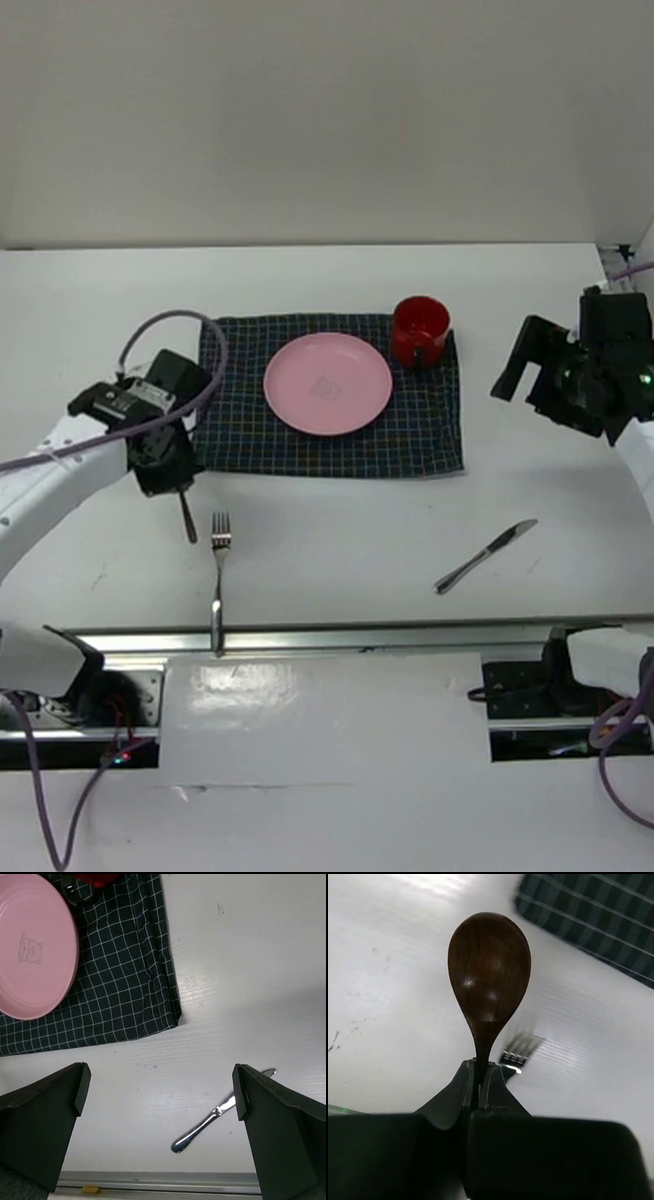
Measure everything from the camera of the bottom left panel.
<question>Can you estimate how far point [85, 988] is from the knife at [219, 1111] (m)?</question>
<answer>~0.248 metres</answer>
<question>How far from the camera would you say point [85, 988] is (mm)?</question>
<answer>~374 millimetres</answer>
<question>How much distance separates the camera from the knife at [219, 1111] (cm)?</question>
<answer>~34.9 centimetres</answer>
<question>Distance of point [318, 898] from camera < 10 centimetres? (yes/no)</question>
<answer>No</answer>
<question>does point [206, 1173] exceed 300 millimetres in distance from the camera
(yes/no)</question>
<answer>Yes</answer>
